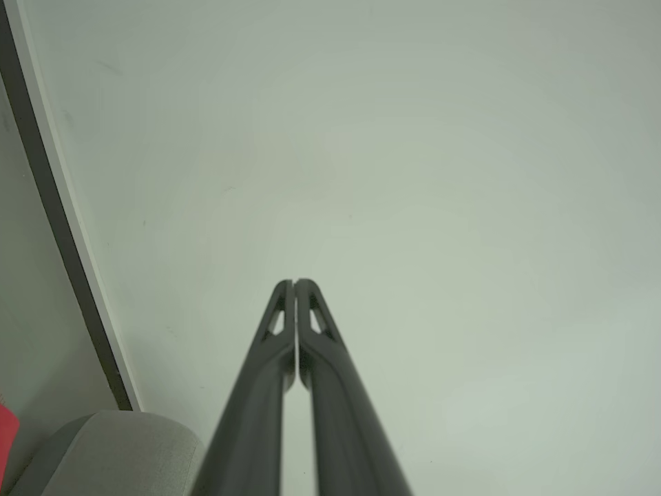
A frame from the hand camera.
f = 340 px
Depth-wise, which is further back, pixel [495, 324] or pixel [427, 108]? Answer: Pixel [495, 324].
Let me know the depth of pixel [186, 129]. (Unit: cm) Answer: 57.5 centimeters.
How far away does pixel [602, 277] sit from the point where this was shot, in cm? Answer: 78.2 centimeters.
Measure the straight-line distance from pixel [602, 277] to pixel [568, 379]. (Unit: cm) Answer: 31.1 centimeters.
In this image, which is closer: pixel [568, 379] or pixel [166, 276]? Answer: Pixel [166, 276].
